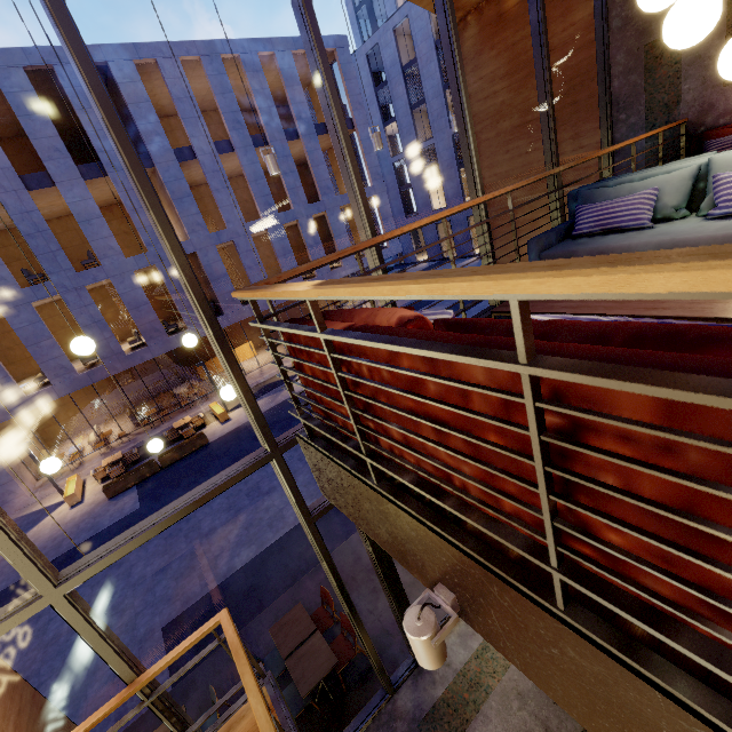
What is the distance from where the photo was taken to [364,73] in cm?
3550

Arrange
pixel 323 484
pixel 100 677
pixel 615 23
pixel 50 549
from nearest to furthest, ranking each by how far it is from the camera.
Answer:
1. pixel 323 484
2. pixel 615 23
3. pixel 100 677
4. pixel 50 549

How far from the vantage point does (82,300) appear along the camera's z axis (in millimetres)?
16094

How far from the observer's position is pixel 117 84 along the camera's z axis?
51.8ft

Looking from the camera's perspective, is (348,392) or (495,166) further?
(495,166)

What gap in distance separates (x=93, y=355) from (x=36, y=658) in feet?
41.3

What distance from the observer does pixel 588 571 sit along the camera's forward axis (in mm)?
1072

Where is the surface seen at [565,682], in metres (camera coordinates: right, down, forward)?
(0.72, 1.14, 1.32)

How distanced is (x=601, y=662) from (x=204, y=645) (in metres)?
9.11

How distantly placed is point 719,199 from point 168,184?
20187 mm

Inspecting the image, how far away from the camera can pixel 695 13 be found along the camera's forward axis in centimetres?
152

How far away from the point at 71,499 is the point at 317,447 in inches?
682

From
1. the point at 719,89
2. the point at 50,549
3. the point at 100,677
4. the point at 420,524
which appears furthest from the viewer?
the point at 50,549

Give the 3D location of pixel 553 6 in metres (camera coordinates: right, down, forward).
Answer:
(3.41, -6.56, 6.67)

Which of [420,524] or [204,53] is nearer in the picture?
[420,524]

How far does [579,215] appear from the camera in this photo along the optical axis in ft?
12.1

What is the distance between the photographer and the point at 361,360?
4.88 ft

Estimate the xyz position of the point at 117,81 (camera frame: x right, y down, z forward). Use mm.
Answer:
(-10663, -12182, 15688)

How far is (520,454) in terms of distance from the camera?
1.03m

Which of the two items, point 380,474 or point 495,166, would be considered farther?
point 495,166

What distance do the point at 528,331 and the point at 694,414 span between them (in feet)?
1.12

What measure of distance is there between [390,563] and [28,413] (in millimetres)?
25153

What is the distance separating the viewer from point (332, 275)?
22922 mm
